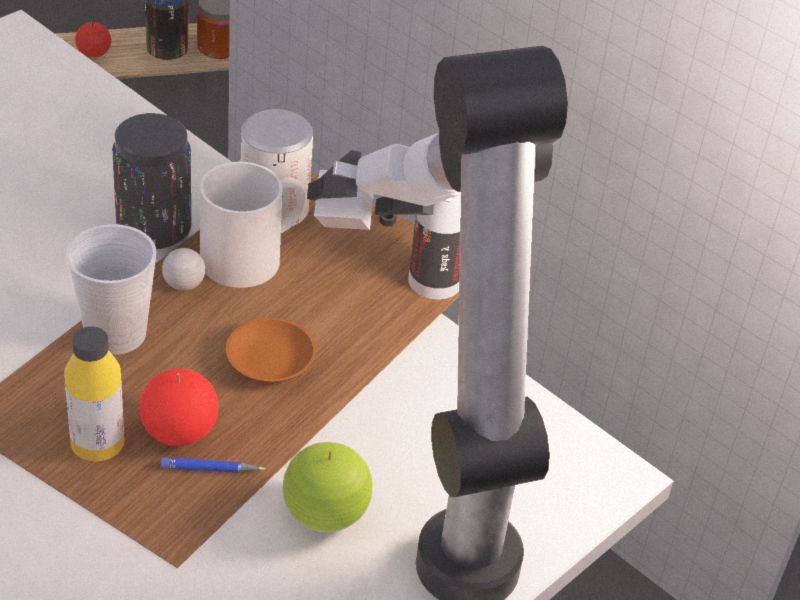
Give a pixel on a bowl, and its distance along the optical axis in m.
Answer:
(270, 350), 1.518 m

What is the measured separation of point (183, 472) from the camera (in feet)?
4.597

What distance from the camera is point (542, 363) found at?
2.081 metres

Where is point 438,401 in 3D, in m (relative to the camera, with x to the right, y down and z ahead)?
(0.037, 0.097, 1.494)

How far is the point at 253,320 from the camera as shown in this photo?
152.6cm

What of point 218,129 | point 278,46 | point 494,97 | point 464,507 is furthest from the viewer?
point 218,129

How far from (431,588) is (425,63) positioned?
0.854 m

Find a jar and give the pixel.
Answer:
(153, 177)

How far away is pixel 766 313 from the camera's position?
1752 mm

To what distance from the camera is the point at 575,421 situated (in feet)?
4.887

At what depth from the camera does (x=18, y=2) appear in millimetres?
3034

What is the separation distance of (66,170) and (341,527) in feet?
1.928

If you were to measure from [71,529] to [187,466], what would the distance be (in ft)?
0.385

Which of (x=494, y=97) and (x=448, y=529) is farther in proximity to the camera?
(x=448, y=529)

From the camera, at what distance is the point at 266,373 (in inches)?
58.85

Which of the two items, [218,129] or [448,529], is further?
[218,129]

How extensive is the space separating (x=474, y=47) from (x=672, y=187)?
31.1 cm

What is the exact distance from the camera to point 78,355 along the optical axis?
1328 millimetres

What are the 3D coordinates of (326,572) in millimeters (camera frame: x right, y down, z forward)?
(-63, 233, 1334)
